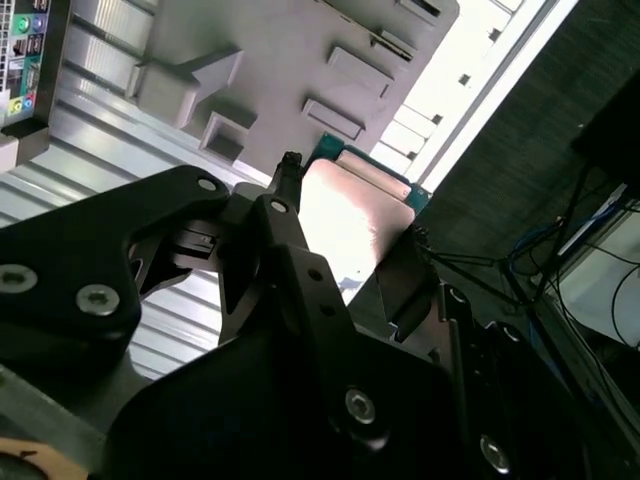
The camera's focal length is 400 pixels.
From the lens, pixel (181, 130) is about 37.7 centimetres away.
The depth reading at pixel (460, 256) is 135.9 centimetres.
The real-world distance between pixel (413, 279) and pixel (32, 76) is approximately 37.5 centimetres.
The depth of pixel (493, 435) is 6.9 centimetres.
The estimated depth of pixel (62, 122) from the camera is 38.4 centimetres.
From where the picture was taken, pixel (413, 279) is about 13.3 centimetres away.
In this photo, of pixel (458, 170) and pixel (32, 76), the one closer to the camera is pixel (32, 76).
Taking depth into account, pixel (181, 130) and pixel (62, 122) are 12.1 centimetres apart.
